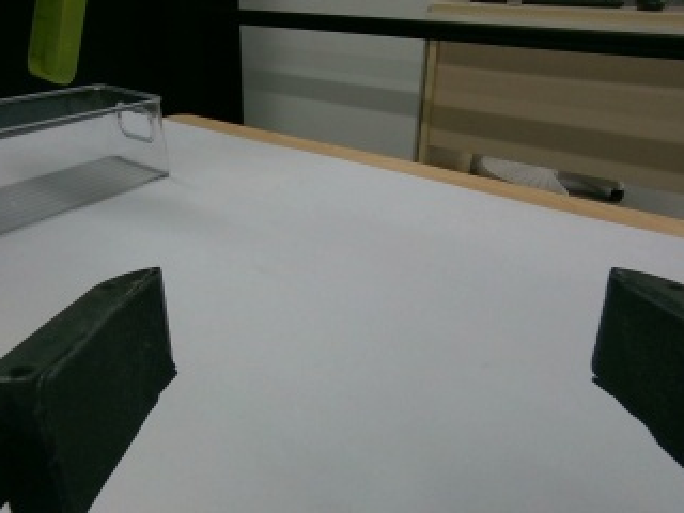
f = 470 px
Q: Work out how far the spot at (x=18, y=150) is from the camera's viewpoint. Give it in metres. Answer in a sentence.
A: From the viewpoint of this photo, the spot at (x=18, y=150) is 0.333 m away.
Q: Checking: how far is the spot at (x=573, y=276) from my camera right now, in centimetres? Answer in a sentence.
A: The range from the camera to the spot at (x=573, y=276) is 30.6 cm.
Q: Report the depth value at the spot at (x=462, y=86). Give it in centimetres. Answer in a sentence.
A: The spot at (x=462, y=86) lies at roughly 143.0 cm from the camera.
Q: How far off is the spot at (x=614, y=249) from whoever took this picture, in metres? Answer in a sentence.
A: The z-distance from the camera to the spot at (x=614, y=249) is 0.339 m.
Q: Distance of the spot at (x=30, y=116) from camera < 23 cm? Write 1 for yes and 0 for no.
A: 0
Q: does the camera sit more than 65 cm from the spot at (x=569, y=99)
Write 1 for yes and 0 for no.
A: 1
